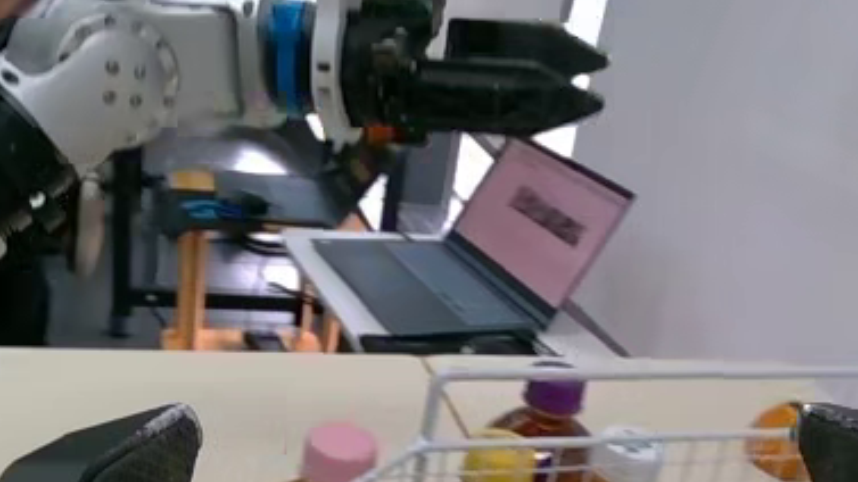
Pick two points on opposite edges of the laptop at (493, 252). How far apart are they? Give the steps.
Physical size ≈ 37.2 cm
Edges: (374, 315), (620, 186)
Apparent size = √((620 − 374)² + (315 − 186)²) = 278 px
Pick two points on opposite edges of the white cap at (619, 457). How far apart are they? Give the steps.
Physical size ≈ 3.1 cm
Edges: (590, 453), (660, 464)
Apparent size = √((660 − 590)² + (464 − 453)²) = 71 px
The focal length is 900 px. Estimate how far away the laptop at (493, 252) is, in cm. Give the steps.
Distance = focal length × physical size ÷ apparent size = 900 × 37.2 ÷ 278 = 120.4 cm
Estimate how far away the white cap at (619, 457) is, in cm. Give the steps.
Distance = focal length × physical size ÷ apparent size = 900 × 3.1 ÷ 71 = 39.3 cm
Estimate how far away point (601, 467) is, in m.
0.384
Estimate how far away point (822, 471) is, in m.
0.098
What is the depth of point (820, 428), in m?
0.098
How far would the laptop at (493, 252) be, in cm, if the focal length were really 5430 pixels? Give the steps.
Distance = focal length × physical size ÷ apparent size = 5430 × 37.2 ÷ 278 = 726.6 cm
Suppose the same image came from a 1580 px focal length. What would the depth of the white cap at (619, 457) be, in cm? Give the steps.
Distance = focal length × physical size ÷ apparent size = 1580 × 3.1 ÷ 71 = 69.0 cm
